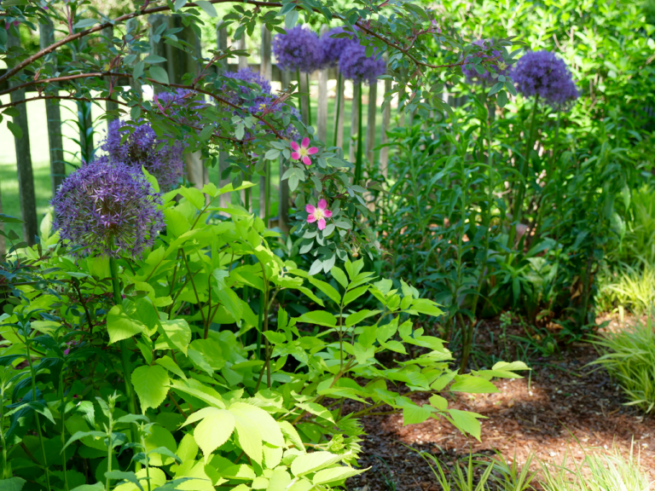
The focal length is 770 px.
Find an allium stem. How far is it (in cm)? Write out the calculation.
Location: (123, 343)
Edges: (113, 257), (131, 413)
Apparent size = √((131 - 113)² + (413 - 257)²) = 157 px
Real size ≈ 20.3 cm
Depth = focal length × real size / apparent size = 770 × 20.3 / 157 = 99.6 cm
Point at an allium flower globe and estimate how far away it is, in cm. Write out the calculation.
Location: (107, 210)
Edges: (55, 196), (163, 225)
Apparent size = √((163 - 55)² + (225 - 196)²) = 112 px
Real size ≈ 14.2 cm
Depth = focal length × real size / apparent size = 770 × 14.2 / 112 = 97.6 cm
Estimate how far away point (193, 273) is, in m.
1.139
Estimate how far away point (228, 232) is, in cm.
114.3
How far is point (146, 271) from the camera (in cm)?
107.4
